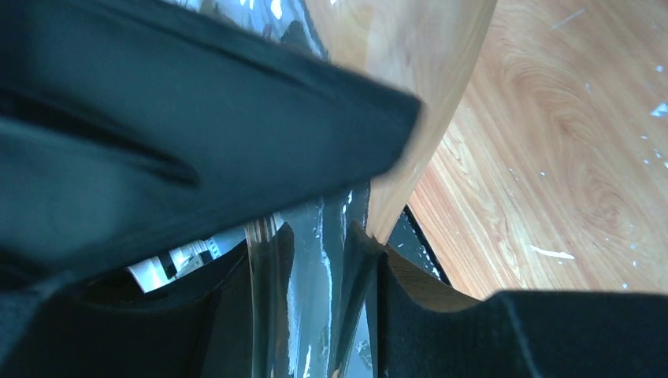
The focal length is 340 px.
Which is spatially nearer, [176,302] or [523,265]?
[176,302]

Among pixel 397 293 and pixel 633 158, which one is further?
pixel 633 158

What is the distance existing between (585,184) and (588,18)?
128 millimetres

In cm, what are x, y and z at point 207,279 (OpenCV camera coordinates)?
(-3.1, 2.3, 8.4)

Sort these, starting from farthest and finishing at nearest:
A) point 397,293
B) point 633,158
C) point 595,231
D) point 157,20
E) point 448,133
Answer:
1. point 448,133
2. point 595,231
3. point 633,158
4. point 397,293
5. point 157,20

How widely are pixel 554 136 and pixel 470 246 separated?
134mm

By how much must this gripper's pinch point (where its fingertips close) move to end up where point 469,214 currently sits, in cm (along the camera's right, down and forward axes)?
(14.9, 0.9, 19.8)

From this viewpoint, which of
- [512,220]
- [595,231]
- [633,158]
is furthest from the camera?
[512,220]

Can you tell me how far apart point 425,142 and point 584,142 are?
0.14m

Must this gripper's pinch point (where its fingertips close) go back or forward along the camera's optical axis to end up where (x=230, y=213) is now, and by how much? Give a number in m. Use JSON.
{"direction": "back", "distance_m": 0.095}

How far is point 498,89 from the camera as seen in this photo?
0.996 ft

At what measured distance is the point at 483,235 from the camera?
34.3 cm

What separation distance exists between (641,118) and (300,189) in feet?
1.01

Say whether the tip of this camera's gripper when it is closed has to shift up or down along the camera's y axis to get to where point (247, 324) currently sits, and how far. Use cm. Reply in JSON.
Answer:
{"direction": "down", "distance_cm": 1.7}

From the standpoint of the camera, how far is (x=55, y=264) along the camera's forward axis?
6.1 cm

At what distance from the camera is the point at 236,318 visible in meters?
0.08

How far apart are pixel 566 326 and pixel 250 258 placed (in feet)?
0.28

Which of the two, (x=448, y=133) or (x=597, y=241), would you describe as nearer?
(x=597, y=241)

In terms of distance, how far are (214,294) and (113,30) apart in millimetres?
52

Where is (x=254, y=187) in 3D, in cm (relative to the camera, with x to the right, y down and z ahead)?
(-1.2, 0.0, 5.2)

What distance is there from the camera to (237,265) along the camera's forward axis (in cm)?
9.3

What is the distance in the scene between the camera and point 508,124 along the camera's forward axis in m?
0.30

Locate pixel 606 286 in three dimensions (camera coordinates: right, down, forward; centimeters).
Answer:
(23.3, 8.4, 28.3)

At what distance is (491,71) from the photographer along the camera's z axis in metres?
0.30

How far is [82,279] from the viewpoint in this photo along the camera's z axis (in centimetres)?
6.1

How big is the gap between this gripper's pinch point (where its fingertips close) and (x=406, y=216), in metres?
0.27

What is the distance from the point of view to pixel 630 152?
0.832 ft
